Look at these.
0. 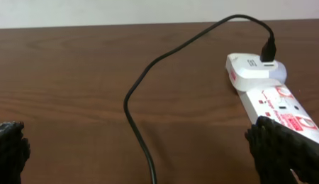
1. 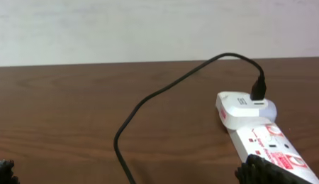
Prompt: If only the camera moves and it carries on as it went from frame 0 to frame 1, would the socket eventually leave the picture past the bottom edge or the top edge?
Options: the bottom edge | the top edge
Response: the bottom edge

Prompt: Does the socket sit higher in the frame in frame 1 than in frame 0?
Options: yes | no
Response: no

